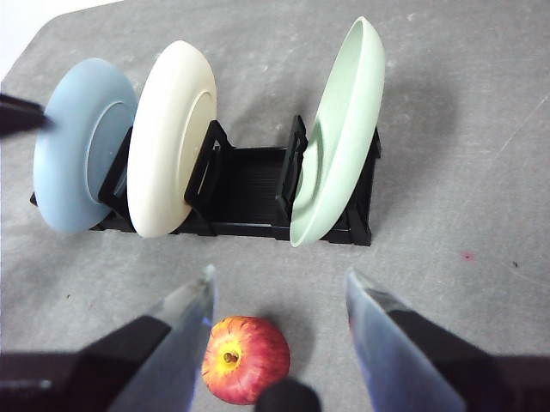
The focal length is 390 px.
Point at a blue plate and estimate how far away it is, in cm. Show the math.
Pixel: (92, 105)
Edge pixels: (59, 230), (102, 61)
Span in the image = sqrt((102 - 59)^2 + (230 - 61)^2) = 174 px
True span ≈ 18.0 cm
Distance = focal length * true span / span in the image = 390 * 18.0 / 174 = 40.3 cm
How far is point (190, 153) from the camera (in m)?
0.377
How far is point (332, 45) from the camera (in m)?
0.546
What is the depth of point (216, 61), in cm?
62.0
